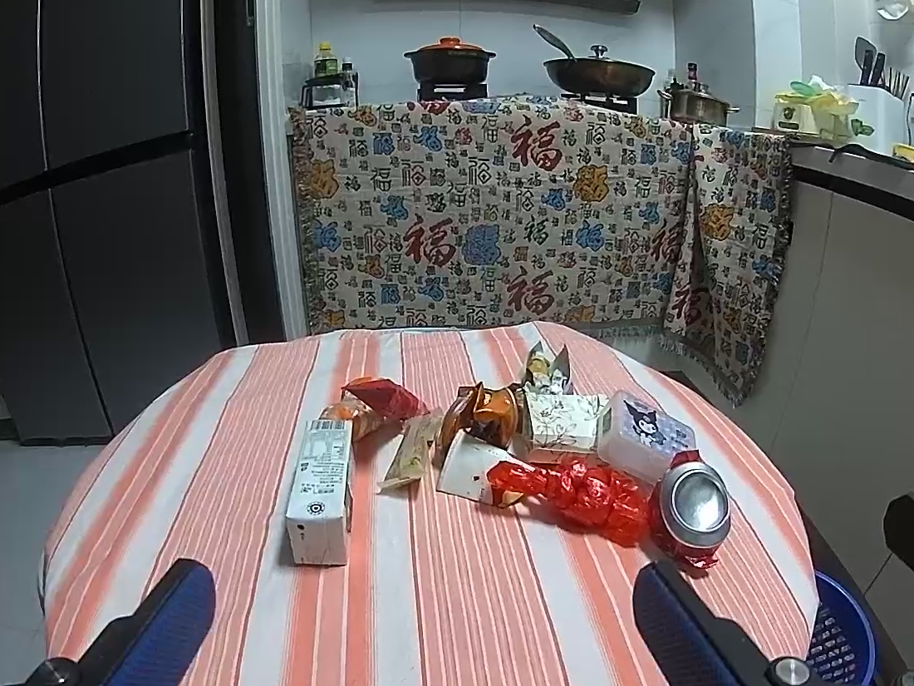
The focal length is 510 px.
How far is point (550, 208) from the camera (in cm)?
106.3
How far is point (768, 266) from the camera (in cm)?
84.5
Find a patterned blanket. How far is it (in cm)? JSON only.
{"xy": [479, 213], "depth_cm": 106.5}
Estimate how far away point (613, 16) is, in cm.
125.2
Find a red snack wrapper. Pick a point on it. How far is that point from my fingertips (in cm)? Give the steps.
Where the fingertips would meet: pixel (419, 541), depth ~ 13.1 cm
Red snack wrapper: pixel (589, 495), depth ~ 34.4 cm
Ahead = object depth - fingertip depth = 34.4 - 13.1 = 21.3 cm
Right of the fingertips ~ 12.1 cm
Down from the fingertips ~ 2.6 cm
Distance = sqrt(ahead**2 + right**2 + down**2) = sqrt(21.3**2 + 12.1**2 + 2.6**2) = 24.6 cm
